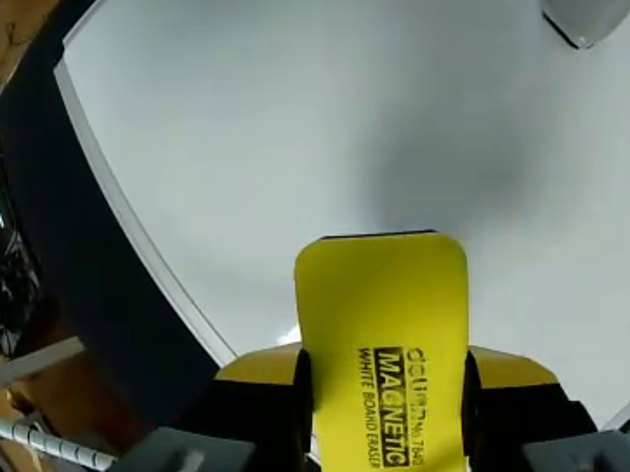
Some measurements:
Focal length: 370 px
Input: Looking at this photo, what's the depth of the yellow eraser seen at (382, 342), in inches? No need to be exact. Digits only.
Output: 4
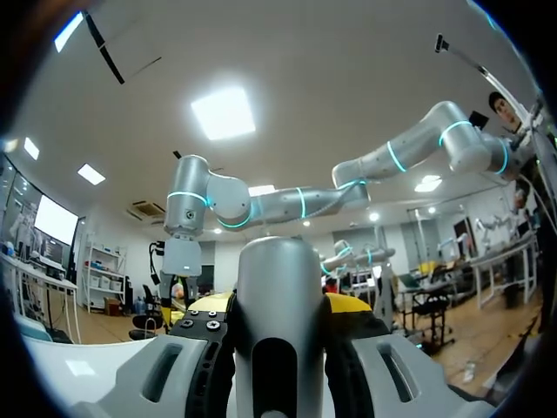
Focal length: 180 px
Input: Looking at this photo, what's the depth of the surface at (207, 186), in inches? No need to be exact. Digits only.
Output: 16
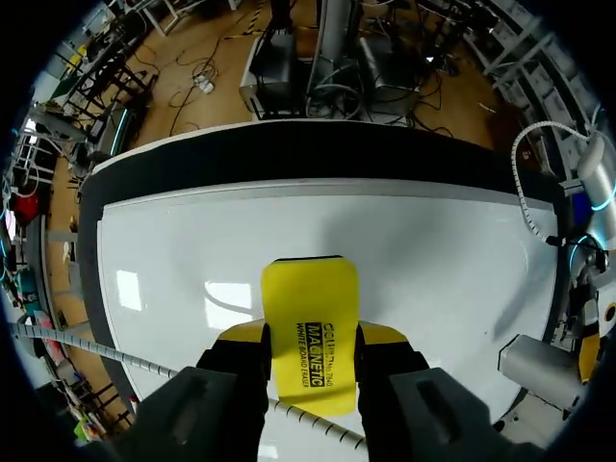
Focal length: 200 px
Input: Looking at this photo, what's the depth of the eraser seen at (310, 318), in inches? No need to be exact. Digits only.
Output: 4
